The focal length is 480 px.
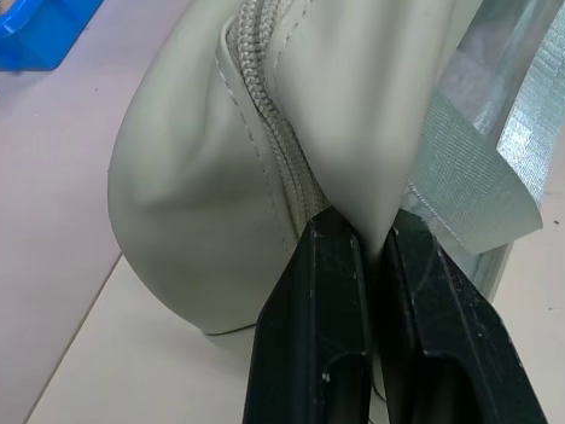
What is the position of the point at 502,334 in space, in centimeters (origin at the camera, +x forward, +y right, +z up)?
(6.2, 2.9, -1.6)

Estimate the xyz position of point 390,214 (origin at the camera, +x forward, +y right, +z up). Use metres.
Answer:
(0.076, 0.017, 0.000)

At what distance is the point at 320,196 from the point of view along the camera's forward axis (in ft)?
0.299

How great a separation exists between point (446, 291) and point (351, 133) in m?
0.028

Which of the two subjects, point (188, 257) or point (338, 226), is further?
point (188, 257)

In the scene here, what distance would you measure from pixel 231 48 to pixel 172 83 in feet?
0.067

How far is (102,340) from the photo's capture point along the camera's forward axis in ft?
0.920

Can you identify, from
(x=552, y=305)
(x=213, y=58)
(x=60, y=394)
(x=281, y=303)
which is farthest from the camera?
(x=60, y=394)

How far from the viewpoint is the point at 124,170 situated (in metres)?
0.110

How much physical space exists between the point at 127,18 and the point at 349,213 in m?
0.433

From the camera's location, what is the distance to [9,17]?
1.211ft

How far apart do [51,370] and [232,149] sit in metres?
0.246

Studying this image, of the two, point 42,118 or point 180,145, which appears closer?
point 180,145

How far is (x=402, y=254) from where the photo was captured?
0.230ft

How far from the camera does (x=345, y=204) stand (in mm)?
78

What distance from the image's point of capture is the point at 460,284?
6.7cm

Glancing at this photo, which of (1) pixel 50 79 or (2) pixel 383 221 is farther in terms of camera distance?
(1) pixel 50 79

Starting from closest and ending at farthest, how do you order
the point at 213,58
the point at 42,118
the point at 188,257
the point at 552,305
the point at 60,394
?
the point at 213,58 → the point at 188,257 → the point at 552,305 → the point at 60,394 → the point at 42,118

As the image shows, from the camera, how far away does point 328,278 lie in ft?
0.223

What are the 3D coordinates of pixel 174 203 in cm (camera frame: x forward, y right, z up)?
(10.5, -2.3, 0.2)

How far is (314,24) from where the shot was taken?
0.267 ft

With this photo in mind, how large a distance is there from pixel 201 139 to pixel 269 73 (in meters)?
0.024
